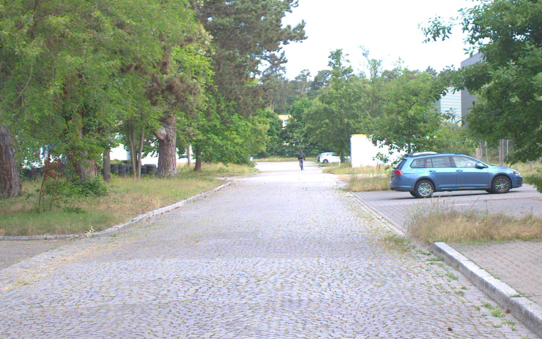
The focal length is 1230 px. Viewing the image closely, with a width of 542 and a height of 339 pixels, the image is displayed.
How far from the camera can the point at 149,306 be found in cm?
1263

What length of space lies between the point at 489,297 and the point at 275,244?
7.50 meters

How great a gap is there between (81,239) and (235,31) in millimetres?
33239

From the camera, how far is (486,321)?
458 inches

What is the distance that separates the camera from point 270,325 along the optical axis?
11.0 m

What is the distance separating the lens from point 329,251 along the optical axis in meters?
19.3

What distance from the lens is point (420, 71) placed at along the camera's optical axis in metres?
52.4

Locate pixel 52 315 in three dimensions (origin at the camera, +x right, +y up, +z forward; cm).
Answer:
(-217, -144, 1225)

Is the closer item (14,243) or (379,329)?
(379,329)

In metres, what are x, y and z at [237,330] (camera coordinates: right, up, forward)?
(-0.30, -1.39, 10.75)

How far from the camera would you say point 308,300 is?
42.3ft

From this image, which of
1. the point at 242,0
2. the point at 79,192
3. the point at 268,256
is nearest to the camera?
the point at 268,256

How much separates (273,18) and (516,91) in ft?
130

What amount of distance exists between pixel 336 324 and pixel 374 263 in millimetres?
6197

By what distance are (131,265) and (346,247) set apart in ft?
14.4

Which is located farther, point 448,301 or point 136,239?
point 136,239

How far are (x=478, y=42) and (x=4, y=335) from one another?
40.3ft

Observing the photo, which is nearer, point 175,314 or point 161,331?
point 161,331

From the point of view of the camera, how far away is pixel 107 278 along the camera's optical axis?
15605 millimetres

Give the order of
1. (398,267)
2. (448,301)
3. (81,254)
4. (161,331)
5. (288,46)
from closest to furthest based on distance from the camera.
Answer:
(161,331) → (448,301) → (398,267) → (81,254) → (288,46)

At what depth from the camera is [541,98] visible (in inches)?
789

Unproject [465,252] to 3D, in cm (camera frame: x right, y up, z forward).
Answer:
(277, -118, 1747)

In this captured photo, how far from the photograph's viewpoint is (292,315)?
11.7 m
